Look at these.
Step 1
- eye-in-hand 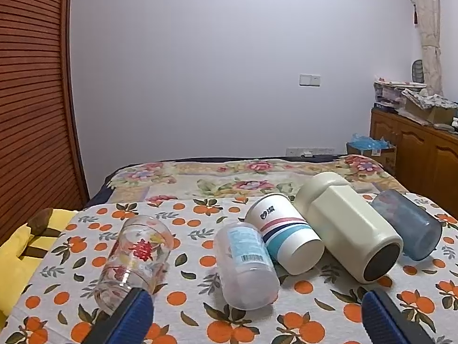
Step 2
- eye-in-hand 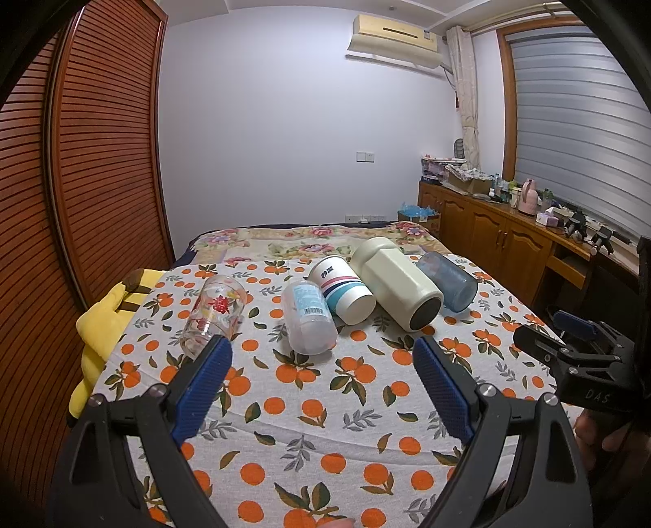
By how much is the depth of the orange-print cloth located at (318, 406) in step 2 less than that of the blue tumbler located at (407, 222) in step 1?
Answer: 126 millimetres
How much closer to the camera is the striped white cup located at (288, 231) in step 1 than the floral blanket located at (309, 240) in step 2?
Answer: 1036 millimetres
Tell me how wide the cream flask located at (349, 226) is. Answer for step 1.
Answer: approximately 71 millimetres
